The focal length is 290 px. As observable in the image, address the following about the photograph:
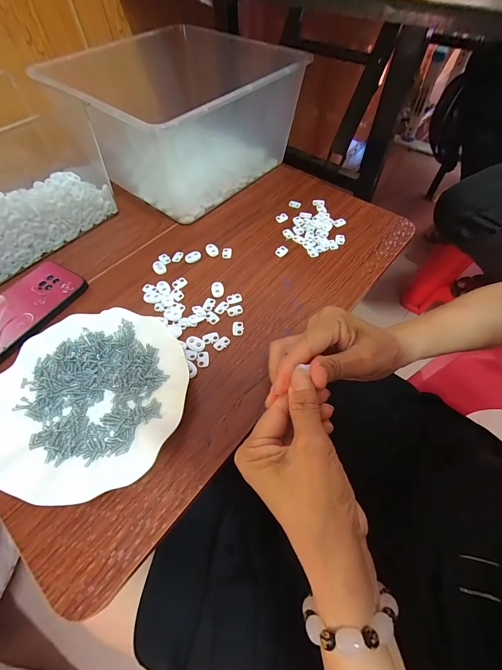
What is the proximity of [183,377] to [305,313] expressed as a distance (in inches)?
6.35

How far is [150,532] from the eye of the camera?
23.2cm

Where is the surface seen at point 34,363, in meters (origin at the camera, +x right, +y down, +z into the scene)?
(-0.225, 0.030, 0.298)

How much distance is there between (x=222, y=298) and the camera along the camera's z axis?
361 millimetres

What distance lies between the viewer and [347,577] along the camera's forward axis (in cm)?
15.2

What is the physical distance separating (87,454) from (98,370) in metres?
0.083

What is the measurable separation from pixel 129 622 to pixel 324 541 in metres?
0.227

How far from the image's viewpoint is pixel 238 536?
1.124 ft

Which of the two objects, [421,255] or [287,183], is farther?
[421,255]

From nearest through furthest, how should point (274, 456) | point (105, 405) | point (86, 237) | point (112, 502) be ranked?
point (274, 456) → point (112, 502) → point (105, 405) → point (86, 237)

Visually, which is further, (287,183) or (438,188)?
(438,188)

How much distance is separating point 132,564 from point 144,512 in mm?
35

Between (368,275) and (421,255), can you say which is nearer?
(368,275)

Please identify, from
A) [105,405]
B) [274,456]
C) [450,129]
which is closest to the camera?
[274,456]

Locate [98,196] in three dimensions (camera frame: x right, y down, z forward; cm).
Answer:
(-22.3, -20.3, 41.9)

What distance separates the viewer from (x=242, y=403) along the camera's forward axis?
0.950ft

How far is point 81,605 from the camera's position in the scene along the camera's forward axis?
210 mm

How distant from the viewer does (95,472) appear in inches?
9.58

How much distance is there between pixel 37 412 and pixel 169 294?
0.603ft

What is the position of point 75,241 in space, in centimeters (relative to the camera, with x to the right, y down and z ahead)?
(-25.7, -13.7, 41.9)

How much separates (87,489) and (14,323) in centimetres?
22.4

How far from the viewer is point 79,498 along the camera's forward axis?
229 millimetres

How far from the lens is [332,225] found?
0.430m
